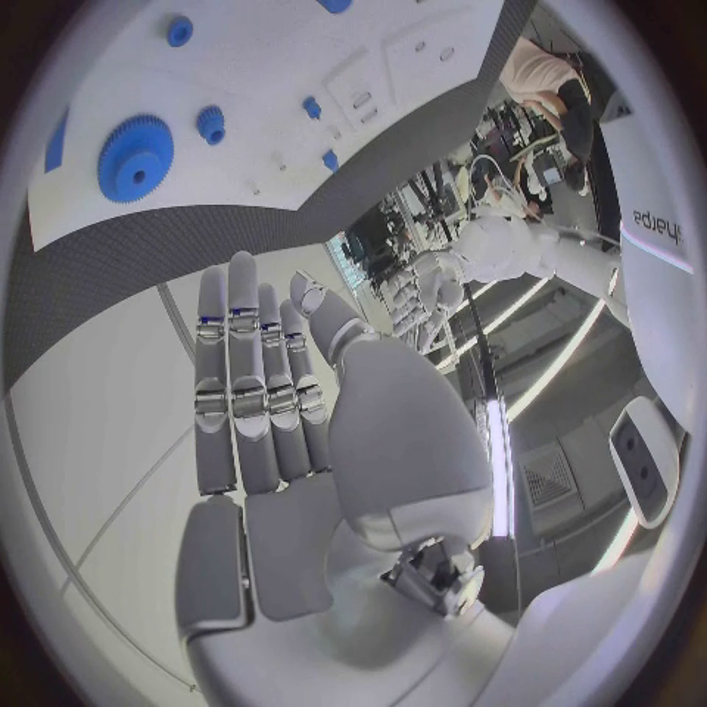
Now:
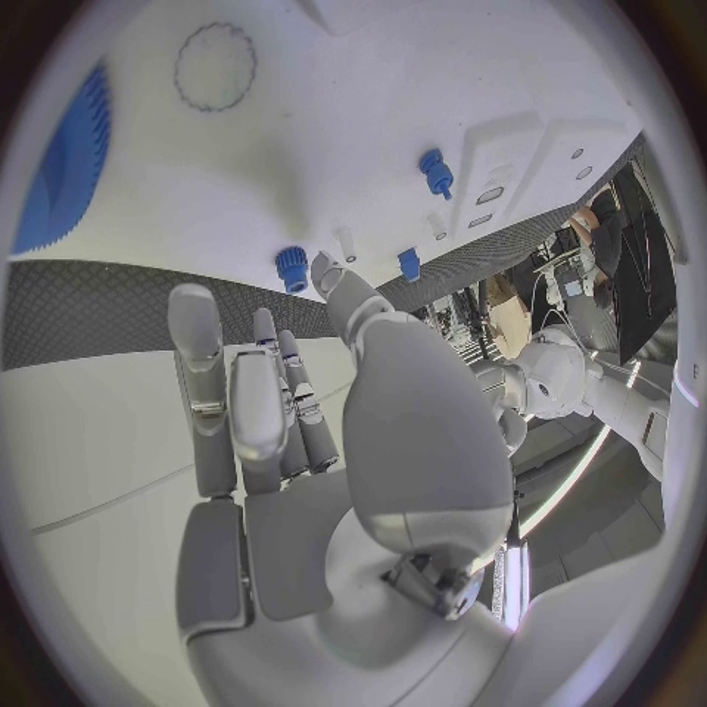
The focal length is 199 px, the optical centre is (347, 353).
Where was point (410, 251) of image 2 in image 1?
[329, 152]
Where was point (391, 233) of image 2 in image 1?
[306, 145]
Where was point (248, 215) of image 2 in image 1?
[225, 164]
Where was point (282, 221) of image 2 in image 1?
[241, 161]
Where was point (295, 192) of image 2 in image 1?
[244, 146]
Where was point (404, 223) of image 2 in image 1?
[311, 137]
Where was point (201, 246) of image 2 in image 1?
[204, 186]
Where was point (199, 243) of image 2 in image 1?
[203, 185]
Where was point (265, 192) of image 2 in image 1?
[231, 151]
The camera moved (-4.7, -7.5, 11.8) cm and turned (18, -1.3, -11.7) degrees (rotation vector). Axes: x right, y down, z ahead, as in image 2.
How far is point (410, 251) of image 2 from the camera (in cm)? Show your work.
Same point in image 1: (329, 152)
Lens distortion: too large to triangulate
Estimated depth ~ 19.1 cm
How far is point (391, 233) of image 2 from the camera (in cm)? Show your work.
Same point in image 1: (306, 145)
Lens distortion: too large to triangulate
Estimated depth ~ 15.3 cm
